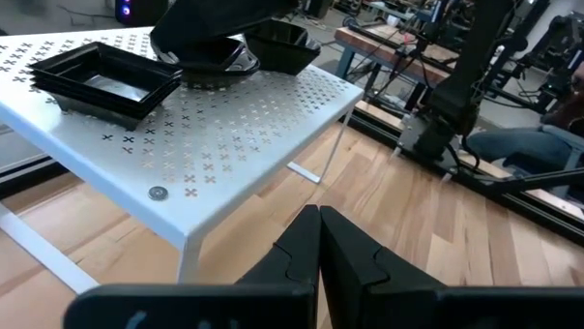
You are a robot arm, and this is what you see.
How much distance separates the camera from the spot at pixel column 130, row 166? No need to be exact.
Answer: 17 centimetres from the camera.
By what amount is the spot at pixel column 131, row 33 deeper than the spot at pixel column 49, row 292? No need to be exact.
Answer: Something like 7 centimetres.
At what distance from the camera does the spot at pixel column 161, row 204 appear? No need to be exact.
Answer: That's 15 centimetres.
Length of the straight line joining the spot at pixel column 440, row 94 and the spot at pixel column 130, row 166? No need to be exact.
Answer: approx 56 centimetres
